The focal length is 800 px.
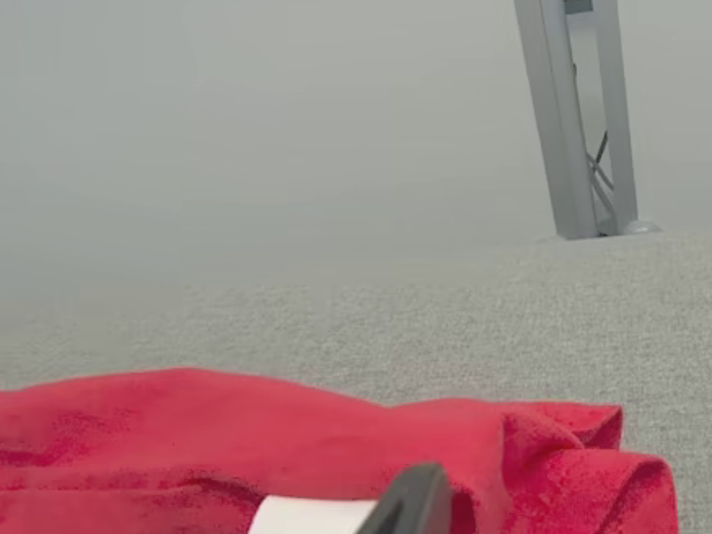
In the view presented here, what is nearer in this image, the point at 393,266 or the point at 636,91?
the point at 393,266

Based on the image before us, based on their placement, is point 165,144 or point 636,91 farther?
point 165,144

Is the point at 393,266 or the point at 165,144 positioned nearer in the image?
the point at 393,266

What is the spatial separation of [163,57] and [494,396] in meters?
0.51

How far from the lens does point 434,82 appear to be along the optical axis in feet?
2.10

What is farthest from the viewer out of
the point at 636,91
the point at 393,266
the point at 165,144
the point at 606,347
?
the point at 165,144

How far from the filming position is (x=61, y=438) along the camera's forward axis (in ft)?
0.73

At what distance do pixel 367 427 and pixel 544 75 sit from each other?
0.51 meters

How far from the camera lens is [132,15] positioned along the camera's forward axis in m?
0.69

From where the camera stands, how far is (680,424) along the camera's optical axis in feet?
0.71

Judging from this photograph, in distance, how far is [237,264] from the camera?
2.473 feet

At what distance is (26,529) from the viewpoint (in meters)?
0.21

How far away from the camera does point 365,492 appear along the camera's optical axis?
15.2cm

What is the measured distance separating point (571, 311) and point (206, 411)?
150 millimetres

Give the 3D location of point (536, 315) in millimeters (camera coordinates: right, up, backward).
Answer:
(65, -17, -301)

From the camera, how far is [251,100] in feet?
2.25

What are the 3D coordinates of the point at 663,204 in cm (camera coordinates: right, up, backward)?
(24.2, 5.6, -63.2)

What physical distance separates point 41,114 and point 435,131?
305mm

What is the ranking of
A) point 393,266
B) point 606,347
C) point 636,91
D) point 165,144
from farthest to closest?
point 165,144 > point 636,91 > point 393,266 > point 606,347

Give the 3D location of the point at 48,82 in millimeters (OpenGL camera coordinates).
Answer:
(-221, 133, -727)

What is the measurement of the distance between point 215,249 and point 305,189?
100 millimetres

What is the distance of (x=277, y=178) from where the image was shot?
2.322 ft

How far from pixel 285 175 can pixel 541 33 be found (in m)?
0.23
